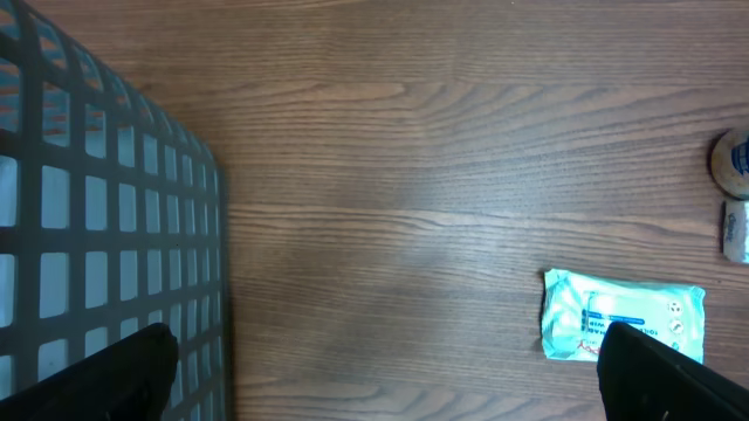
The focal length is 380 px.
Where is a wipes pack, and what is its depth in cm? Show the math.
Location: (589, 302)
Opposite edges: (543, 313), (703, 321)
Apparent size = sqrt((703 - 543)^2 + (321 - 313)^2) = 160 px
Physical size ≈ 12.7 cm
Depth = focal length * physical size / apparent size = 380 * 12.7 / 160 = 30.2 cm
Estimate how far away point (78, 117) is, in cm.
17.4
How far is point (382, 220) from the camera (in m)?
0.356
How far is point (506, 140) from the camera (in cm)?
35.2
